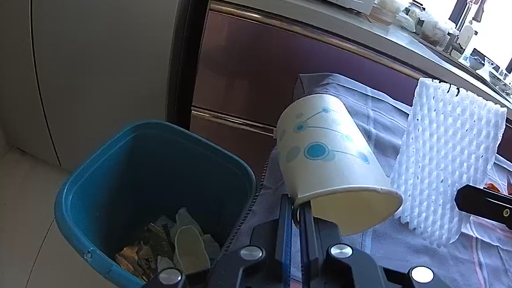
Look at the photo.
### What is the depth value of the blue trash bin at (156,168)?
13.3 inches

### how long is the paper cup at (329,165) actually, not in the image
3.6 inches

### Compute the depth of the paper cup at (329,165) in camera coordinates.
5.0 inches

